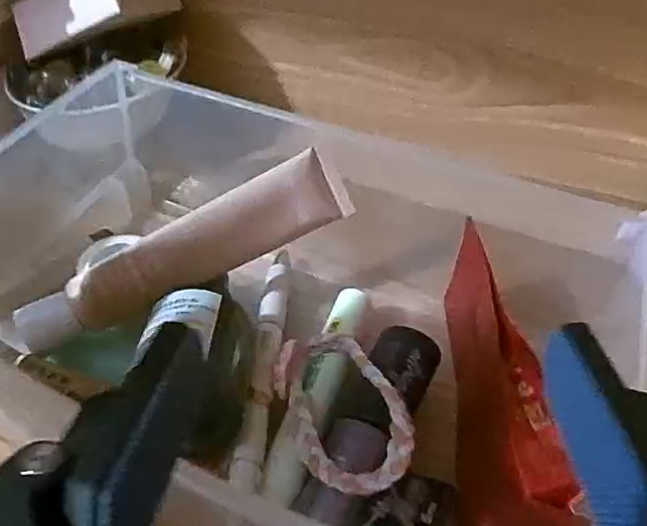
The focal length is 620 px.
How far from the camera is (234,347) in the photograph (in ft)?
0.722

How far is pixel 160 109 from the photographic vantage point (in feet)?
0.931

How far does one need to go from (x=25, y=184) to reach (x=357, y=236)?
0.151 metres

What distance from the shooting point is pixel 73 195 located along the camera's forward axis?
282mm

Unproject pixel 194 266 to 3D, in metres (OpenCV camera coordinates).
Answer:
(-0.050, 0.002, 0.238)

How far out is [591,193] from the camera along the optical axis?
34.9 cm

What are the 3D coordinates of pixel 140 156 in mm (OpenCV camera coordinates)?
(-96, -54, 312)

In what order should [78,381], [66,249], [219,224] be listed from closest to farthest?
[78,381] → [219,224] → [66,249]

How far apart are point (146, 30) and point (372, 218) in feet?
0.607

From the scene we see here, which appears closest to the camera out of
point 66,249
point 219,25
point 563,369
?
point 563,369

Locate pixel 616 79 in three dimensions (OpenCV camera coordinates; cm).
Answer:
(15.8, -9.6, 29.9)

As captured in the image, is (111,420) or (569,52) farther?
(569,52)

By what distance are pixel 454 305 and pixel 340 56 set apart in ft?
0.542

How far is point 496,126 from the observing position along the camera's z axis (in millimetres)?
342

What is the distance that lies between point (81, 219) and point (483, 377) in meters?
0.200

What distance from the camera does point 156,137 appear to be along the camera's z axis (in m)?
0.298

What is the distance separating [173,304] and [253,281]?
0.079 metres

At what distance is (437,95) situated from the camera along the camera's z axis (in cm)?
34.1

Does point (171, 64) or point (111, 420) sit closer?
point (111, 420)

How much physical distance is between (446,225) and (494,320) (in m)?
0.063

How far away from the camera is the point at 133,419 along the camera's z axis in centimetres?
8.4

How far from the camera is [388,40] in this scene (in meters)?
0.328
